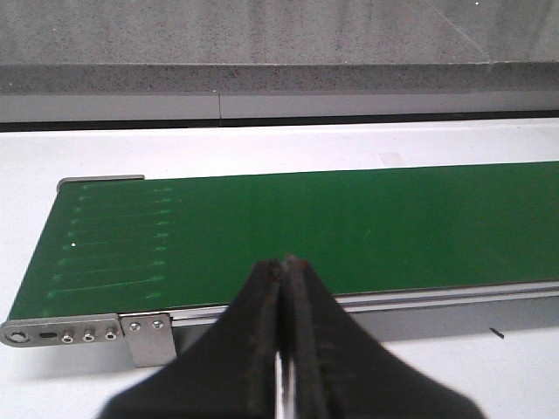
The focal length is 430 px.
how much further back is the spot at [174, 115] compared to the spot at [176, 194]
200 millimetres

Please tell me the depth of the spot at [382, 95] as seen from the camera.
614 millimetres

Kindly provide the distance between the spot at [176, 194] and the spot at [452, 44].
473 millimetres

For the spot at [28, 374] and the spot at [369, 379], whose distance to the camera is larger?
the spot at [28, 374]

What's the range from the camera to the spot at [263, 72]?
558 millimetres

